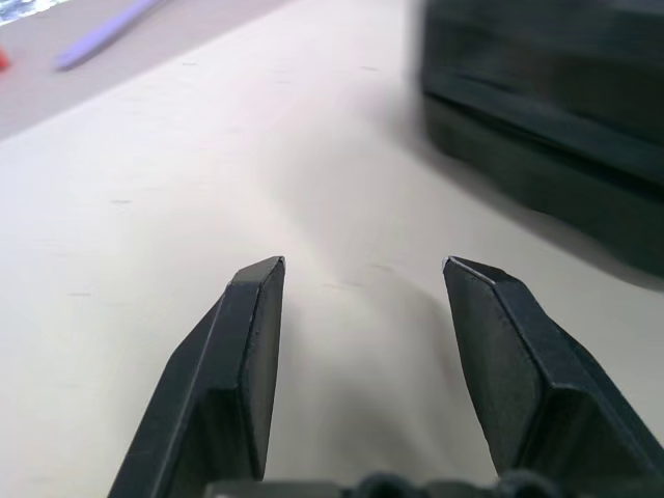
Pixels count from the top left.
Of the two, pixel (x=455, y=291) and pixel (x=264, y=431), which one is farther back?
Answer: Pixel (x=455, y=291).
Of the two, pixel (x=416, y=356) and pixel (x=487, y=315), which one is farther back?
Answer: Pixel (x=416, y=356).
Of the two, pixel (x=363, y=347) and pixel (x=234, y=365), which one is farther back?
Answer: Pixel (x=363, y=347).
